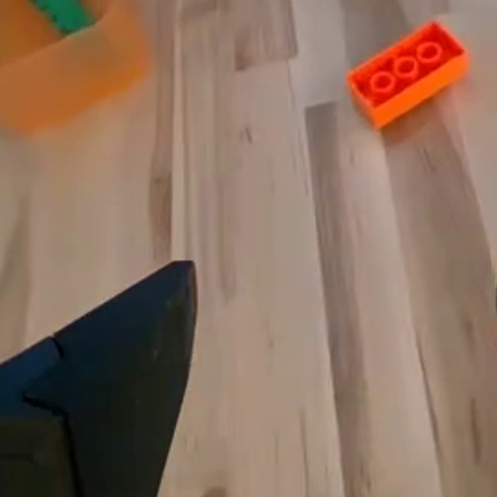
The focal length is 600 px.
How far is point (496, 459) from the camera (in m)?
0.262
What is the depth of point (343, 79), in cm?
37.0
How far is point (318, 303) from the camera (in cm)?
31.2
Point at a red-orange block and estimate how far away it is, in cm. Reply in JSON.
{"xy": [408, 68], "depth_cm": 34.1}
